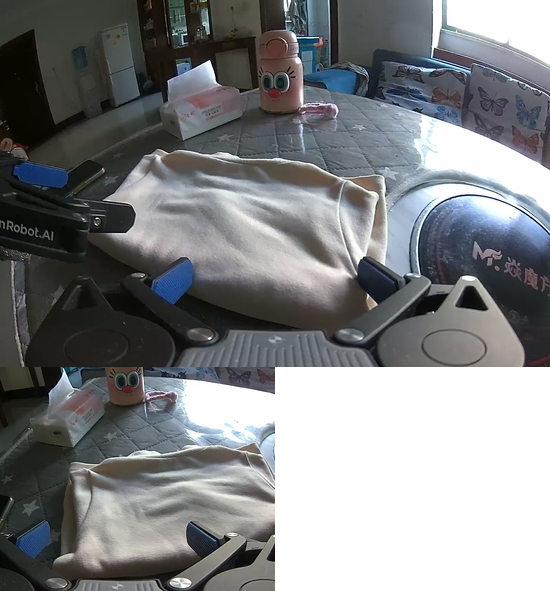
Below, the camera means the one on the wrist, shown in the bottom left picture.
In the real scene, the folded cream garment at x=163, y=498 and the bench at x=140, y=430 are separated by 7.2in, point to point.
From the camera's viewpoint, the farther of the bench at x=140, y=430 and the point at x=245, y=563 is the bench at x=140, y=430.
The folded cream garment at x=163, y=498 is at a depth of 9.0in.
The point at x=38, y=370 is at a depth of 86.6in.
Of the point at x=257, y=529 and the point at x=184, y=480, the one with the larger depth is the point at x=184, y=480.
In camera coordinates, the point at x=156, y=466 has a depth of 10.5in.
